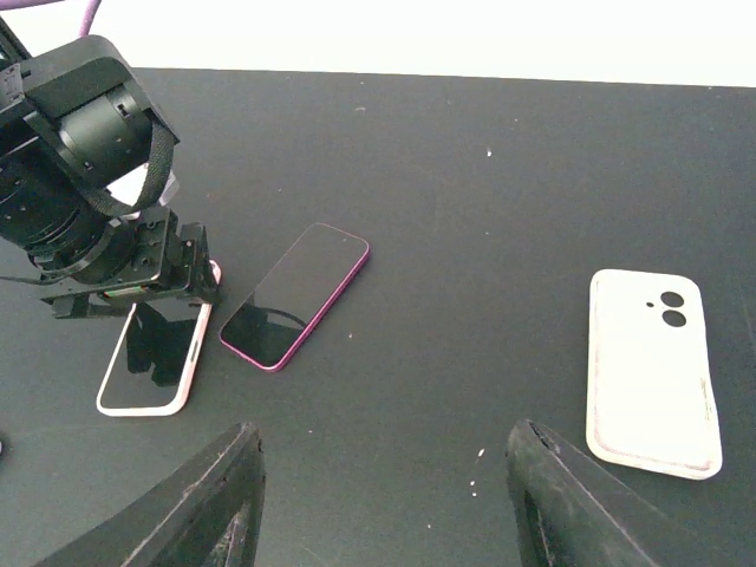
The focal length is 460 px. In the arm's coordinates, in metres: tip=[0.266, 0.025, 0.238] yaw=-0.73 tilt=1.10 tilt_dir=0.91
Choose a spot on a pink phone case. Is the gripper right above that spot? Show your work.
Pink phone case: pixel (360, 262)
Spot straight below the gripper: (433, 565)
Gap right in the image ≈ -0.049 m
Gap up in the image ≈ 0.236 m
Image right, in the arm's axes = (cos(yaw), sin(yaw)) = (cos(-0.73), sin(-0.73)) = (0.745, -0.667)
Image up, in the arm's axes = (-sin(yaw), cos(yaw)) = (0.667, 0.745)
Move = gap right * image right + gap up * image up = -0.049 * (0.745, -0.667) + 0.236 * (0.667, 0.745) = (0.121, 0.209) m
Target = tip + move = (0.266, 0.025) + (0.121, 0.209) = (0.387, 0.234) m
Length of the move = sqrt(0.121^2 + 0.209^2) = 0.241 m
Lined up (within 0.02 m)? 0.241 >= 0.02, so no
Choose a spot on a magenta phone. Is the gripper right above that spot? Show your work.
Magenta phone: pixel (292, 298)
Spot straight below the gripper: (433, 565)
Gap right in the image ≈ -0.109 m
Gap up in the image ≈ 0.203 m
Image right, in the arm's axes = (cos(yaw), sin(yaw)) = (cos(-0.73), sin(-0.73)) = (0.745, -0.667)
Image up, in the arm's axes = (-sin(yaw), cos(yaw)) = (0.667, 0.745)
Move = gap right * image right + gap up * image up = -0.109 * (0.745, -0.667) + 0.203 * (0.667, 0.745) = (0.054, 0.224) m
Target = tip + move = (0.266, 0.025) + (0.054, 0.224) = (0.320, 0.249) m
Length of the move = sqrt(0.054^2 + 0.224^2) = 0.230 m
Lined up (within 0.02 m)? 0.230 >= 0.02, so no
